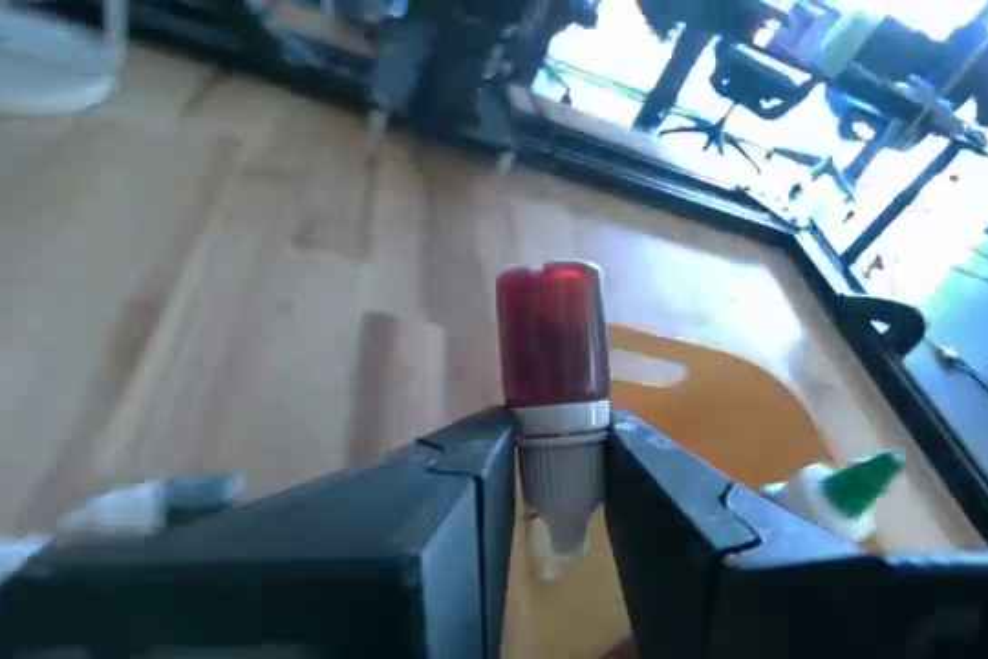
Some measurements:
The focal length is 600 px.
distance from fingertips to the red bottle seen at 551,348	2 centimetres
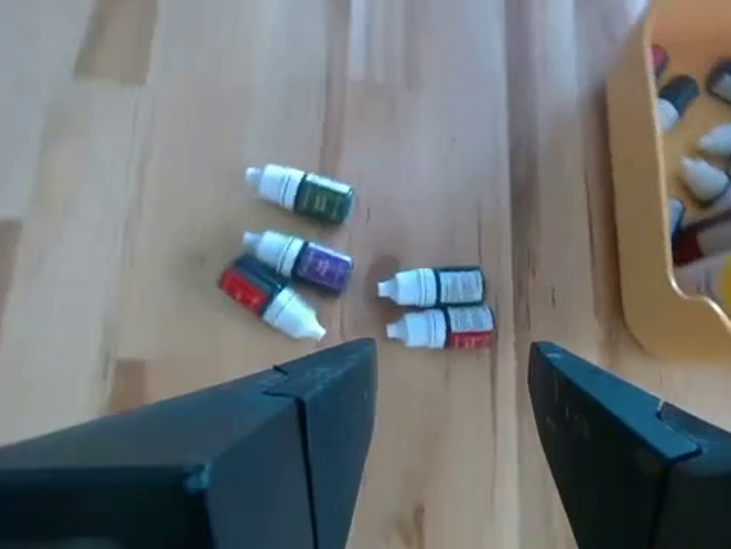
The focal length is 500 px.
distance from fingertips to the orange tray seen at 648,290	15 centimetres
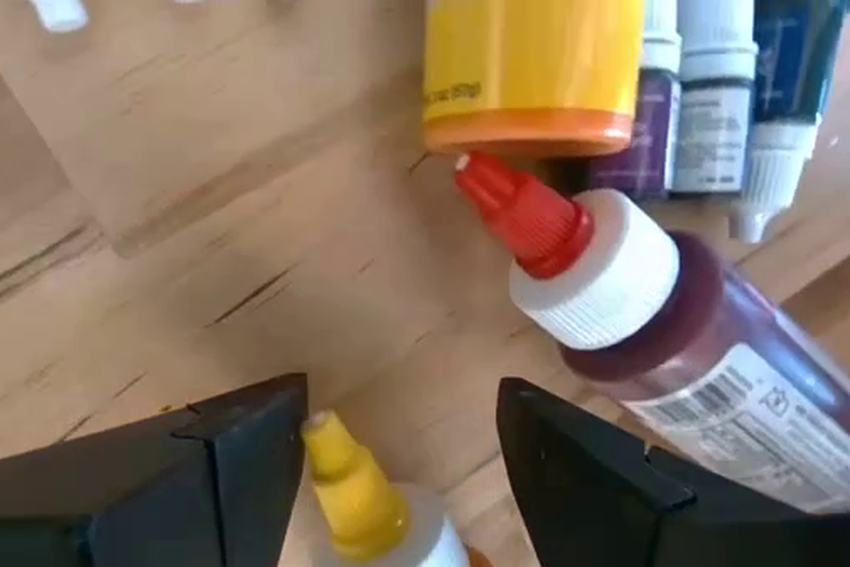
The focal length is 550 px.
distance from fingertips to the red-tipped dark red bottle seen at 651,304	5 centimetres
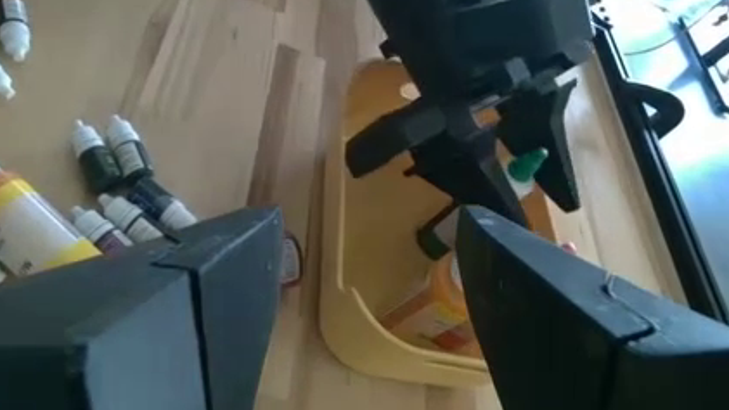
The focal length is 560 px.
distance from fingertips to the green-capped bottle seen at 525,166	27 centimetres
